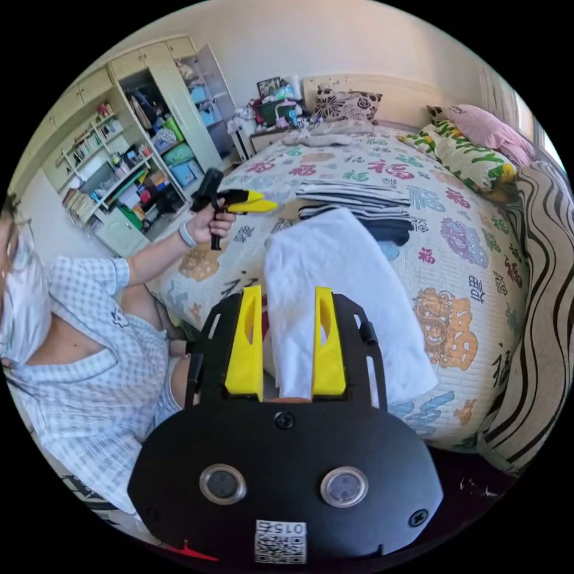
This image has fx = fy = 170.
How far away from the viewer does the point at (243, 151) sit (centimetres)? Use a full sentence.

Looking through the camera, the point at (243, 151) is about 170.6 cm away.

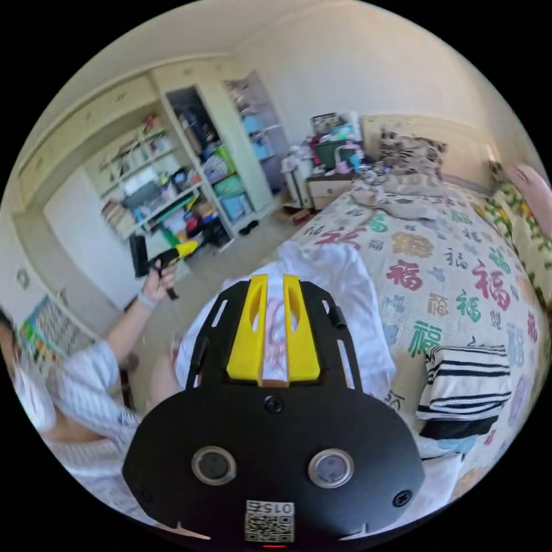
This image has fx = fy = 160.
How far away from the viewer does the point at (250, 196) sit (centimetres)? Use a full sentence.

Looking through the camera, the point at (250, 196) is about 208.3 cm away.

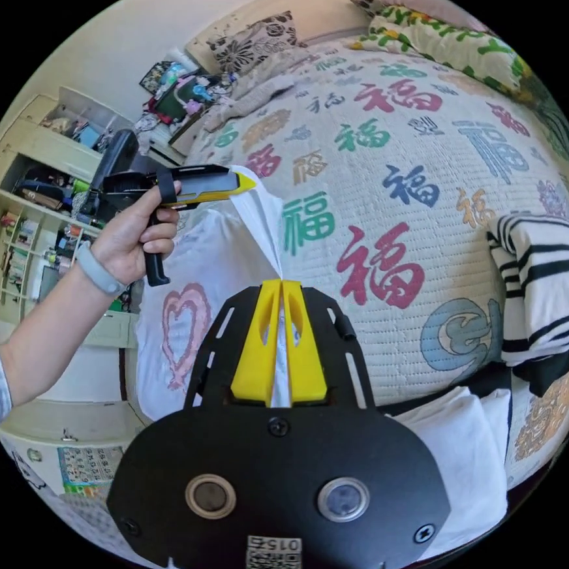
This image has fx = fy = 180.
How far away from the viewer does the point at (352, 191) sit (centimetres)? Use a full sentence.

Looking through the camera, the point at (352, 191) is about 25.9 cm away.

